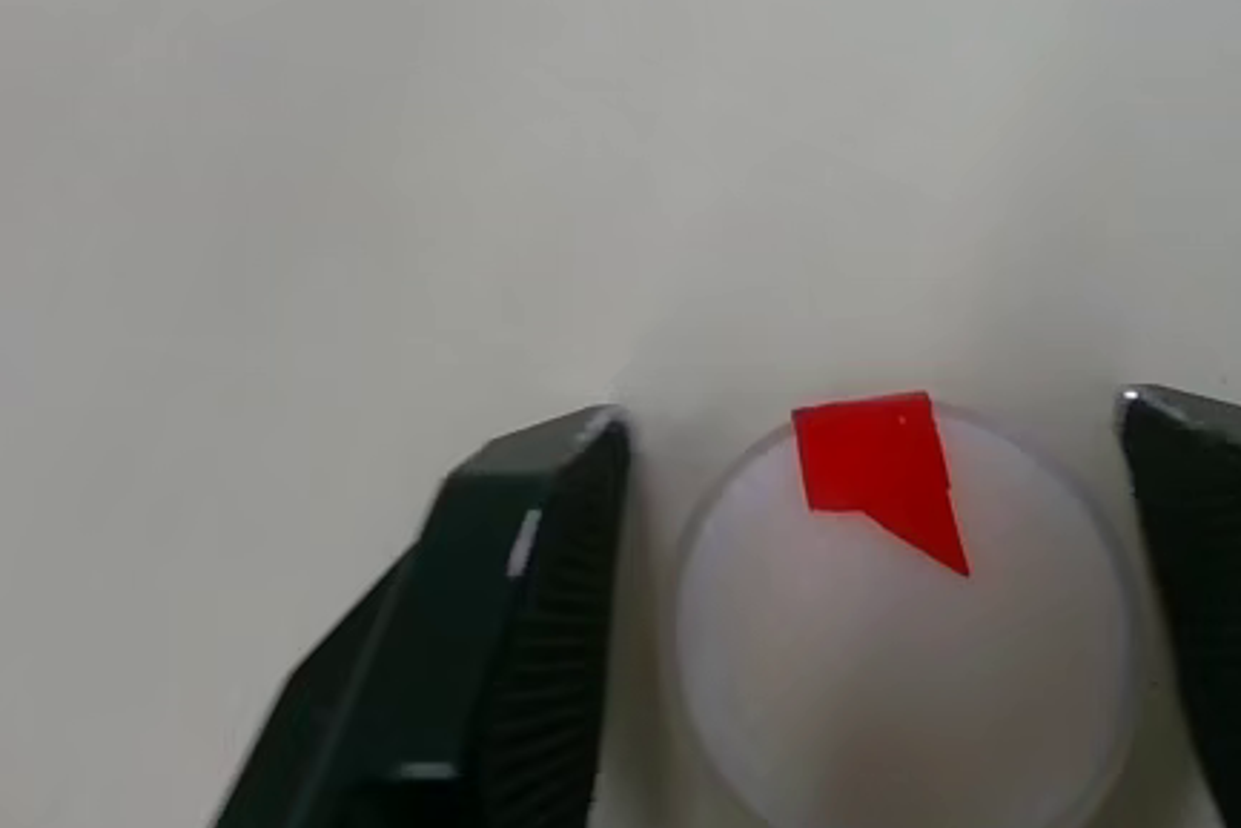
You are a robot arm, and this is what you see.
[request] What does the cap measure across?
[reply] That'd be about 39 millimetres.
